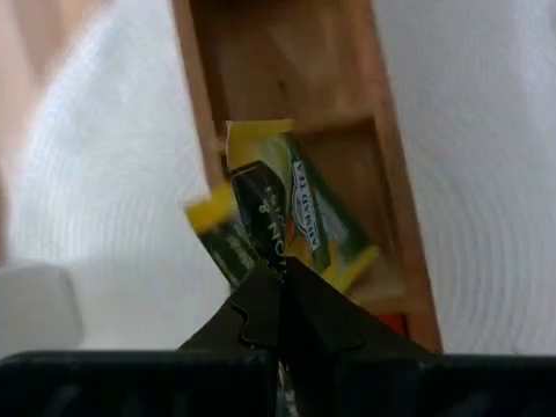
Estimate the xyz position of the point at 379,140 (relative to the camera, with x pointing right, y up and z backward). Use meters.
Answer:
(0.038, 0.026, -0.145)

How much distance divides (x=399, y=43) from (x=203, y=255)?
148mm

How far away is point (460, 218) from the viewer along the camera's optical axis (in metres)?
0.187

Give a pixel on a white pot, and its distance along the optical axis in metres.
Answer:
(16, 307), 0.173 metres

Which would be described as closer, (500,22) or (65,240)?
(500,22)

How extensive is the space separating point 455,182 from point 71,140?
0.697ft

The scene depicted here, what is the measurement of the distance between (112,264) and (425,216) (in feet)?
0.574

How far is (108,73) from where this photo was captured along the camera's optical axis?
210mm

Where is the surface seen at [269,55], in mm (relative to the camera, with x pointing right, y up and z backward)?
(-5, 76, -187)

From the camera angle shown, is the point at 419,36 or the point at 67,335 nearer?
the point at 419,36

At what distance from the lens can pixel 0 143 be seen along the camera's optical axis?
0.224 meters

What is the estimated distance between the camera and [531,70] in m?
0.180

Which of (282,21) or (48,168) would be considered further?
(48,168)

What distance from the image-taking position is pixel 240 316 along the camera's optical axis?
68 mm

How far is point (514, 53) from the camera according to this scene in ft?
0.592

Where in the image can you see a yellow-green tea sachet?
(286,209)

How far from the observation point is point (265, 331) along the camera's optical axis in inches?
2.50

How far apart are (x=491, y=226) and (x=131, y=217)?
18.9 centimetres

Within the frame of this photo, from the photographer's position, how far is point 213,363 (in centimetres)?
3.4
